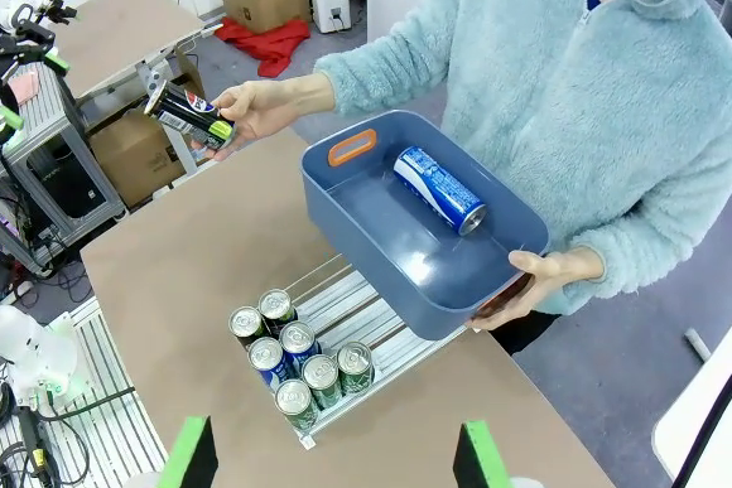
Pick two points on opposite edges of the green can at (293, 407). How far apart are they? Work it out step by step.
Physical span ≈ 5.0 cm
Edge pixels: (284, 416), (311, 392)
Span in pixels = √((311 - 284)² + (416 - 392)²) = 36 px
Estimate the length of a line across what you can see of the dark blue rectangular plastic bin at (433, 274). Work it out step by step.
Physical span ≈ 28.9 cm
Edge pixels: (342, 131), (495, 294)
Span in pixels = √((495 - 342)² + (294 - 131)²) = 224 px
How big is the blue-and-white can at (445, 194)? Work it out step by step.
Physical span ≈ 14.0 cm
Edge pixels: (401, 153), (478, 224)
Span in pixels = √((478 - 401)² + (224 - 153)²) = 105 px
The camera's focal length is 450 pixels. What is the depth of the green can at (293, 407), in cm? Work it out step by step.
Distance from the camera = focal length · physical span / span in pixels = 450 · 5.0 / 36 = 62.5 cm
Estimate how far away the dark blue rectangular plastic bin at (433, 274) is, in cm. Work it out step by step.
Distance from the camera = focal length · physical span / span in pixels = 450 · 28.9 / 224 = 58.1 cm
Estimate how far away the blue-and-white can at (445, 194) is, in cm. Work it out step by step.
Distance from the camera = focal length · physical span / span in pixels = 450 · 14.0 / 105 = 60.0 cm
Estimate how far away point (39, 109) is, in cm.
155.5
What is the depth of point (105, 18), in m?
1.73
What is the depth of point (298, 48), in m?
2.65
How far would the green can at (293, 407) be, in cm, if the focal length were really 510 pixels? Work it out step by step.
Distance from the camera = focal length · physical span / span in pixels = 510 · 5.0 / 36 = 70.8 cm
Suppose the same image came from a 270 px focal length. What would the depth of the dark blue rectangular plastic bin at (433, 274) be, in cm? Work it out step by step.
Distance from the camera = focal length · physical span / span in pixels = 270 · 28.9 / 224 = 34.8 cm
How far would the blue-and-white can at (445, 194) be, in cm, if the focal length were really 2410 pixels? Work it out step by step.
Distance from the camera = focal length · physical span / span in pixels = 2410 · 14.0 / 105 = 321.3 cm
